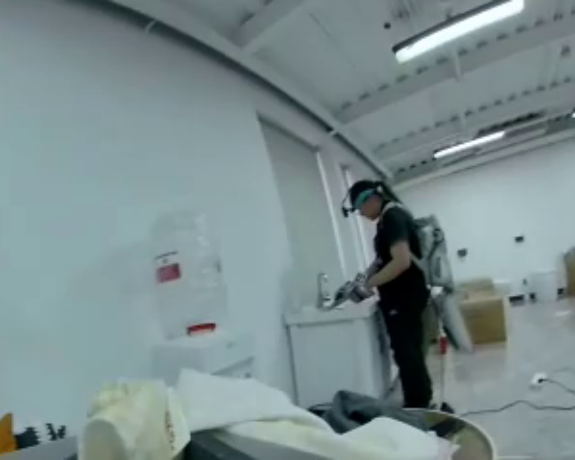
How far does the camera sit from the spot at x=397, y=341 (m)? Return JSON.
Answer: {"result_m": 1.778}
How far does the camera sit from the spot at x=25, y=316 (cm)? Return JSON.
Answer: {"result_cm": 60.8}
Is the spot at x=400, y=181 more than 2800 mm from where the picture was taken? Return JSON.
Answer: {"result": true}
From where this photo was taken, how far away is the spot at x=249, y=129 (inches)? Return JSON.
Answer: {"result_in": 86.2}
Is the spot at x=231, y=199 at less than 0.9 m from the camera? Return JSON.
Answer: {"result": false}
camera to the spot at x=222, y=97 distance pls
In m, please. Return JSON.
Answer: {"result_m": 2.034}
